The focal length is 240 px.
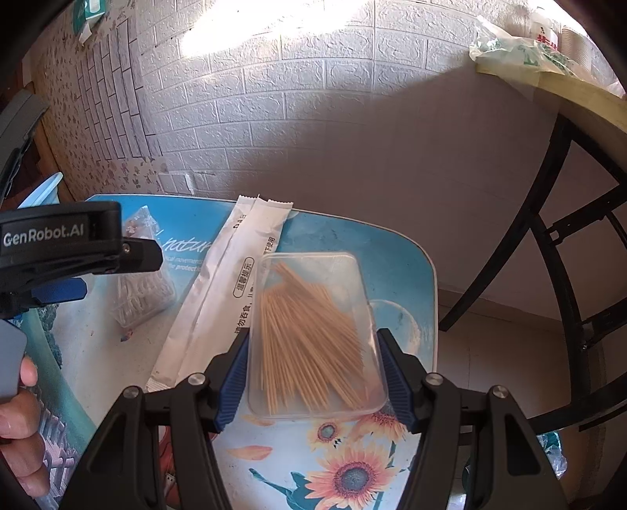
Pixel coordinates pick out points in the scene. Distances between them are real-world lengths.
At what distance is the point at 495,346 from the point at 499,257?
17.65 inches

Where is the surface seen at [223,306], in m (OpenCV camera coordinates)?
(-0.057, 0.024, 0.142)

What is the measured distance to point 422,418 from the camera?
6.1cm

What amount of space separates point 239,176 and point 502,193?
716 mm

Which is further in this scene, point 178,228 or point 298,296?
point 178,228

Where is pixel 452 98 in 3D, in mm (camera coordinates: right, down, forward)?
(272, -336, 323)

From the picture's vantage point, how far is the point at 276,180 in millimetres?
624

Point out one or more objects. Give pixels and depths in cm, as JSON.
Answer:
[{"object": "toothpick box", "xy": [314, 334], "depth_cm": 10.6}]

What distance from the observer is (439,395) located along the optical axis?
64 millimetres

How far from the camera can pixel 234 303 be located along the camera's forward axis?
14.6 centimetres

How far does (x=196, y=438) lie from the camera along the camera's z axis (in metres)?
0.047

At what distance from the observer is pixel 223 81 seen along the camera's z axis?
1.404 feet

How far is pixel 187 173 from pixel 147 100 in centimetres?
32.3

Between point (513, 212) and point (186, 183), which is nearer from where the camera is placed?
point (513, 212)

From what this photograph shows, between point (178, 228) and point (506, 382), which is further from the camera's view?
point (506, 382)

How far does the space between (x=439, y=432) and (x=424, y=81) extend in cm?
52.3

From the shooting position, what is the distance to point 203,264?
0.529 feet

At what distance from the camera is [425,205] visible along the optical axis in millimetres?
531
